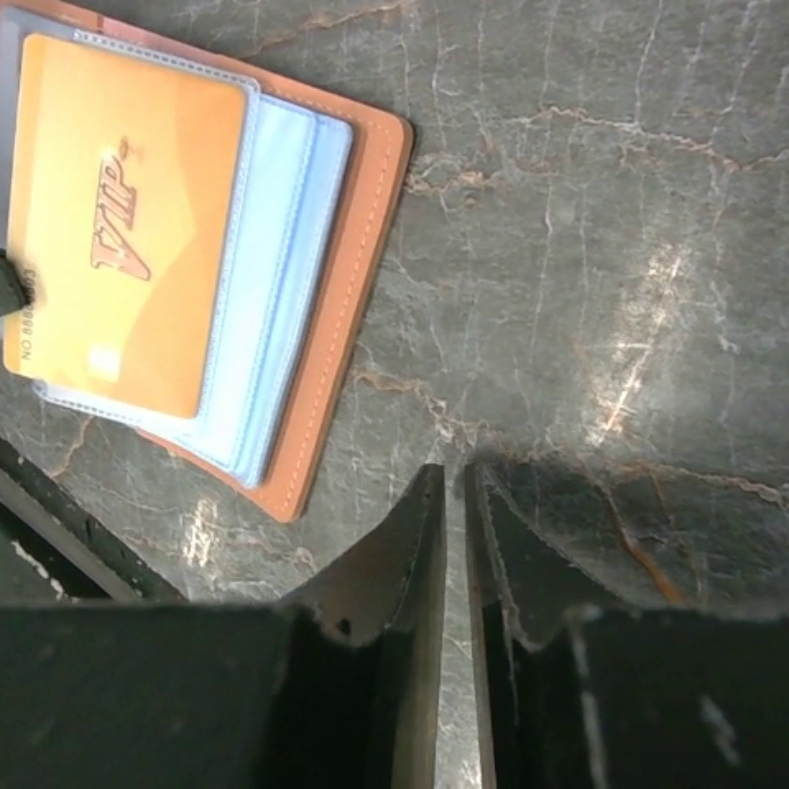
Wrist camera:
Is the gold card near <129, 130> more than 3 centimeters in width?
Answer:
Yes.
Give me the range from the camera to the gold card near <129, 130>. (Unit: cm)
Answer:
It's about 16.9 centimeters away.
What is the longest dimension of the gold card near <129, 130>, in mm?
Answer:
84 millimeters.
